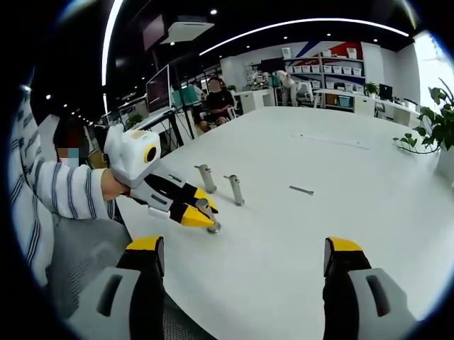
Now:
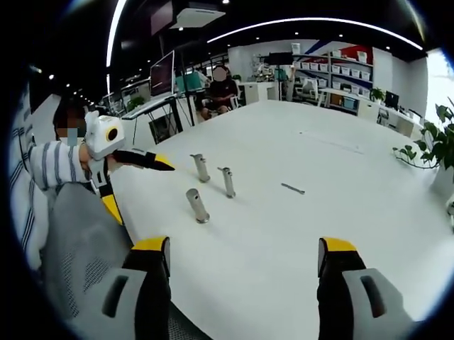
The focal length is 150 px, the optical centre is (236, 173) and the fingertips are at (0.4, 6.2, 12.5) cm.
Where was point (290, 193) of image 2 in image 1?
[298, 195]
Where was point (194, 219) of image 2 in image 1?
[206, 230]
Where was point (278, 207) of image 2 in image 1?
[288, 210]
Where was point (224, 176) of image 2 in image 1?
[231, 184]
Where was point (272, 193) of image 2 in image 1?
[280, 197]
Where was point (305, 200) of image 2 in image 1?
[313, 201]
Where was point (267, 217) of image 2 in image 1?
[278, 221]
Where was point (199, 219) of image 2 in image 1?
[211, 230]
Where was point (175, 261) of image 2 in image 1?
[188, 273]
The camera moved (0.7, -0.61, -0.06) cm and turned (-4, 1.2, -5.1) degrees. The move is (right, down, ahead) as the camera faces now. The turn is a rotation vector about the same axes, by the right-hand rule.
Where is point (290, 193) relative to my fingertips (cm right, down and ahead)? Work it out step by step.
Same point in image 1: (298, 195)
Lens distortion: small
Without the rotation = (298, 195) rotated by (4, -1.2, 5.1) degrees = (292, 189)
Disparity in y = 189 - 193 = -4 px, too small to triangulate
Depth by eye ≈ 28.1 cm
Right of the camera ≈ 10.6 cm
Down from the camera ≈ 4.0 cm
From the fingertips = (right, down, depth) - fingertips = (10.6, 4.0, 28.1) - (0.4, 6.2, 12.5) = (10.2, -2.2, 15.6) cm
Would closing now pinch that exact spot? no
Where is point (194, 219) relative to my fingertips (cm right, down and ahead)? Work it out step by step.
Same point in image 1: (206, 230)
Lens distortion: small
Without the rotation = (206, 230) rotated by (4, -1.2, 5.1) degrees = (199, 216)
Disparity in x = 199 - 194 = 5 px, too small to triangulate
Depth by eye ≈ 25.6 cm
Right of the camera ≈ -7.6 cm
Down from the camera ≈ 8.3 cm
From the fingertips = (right, down, depth) - fingertips = (-7.6, 8.3, 25.6) - (0.4, 6.2, 12.5) = (-8.0, 2.1, 13.1) cm
Would closing now pinch that exact spot? no
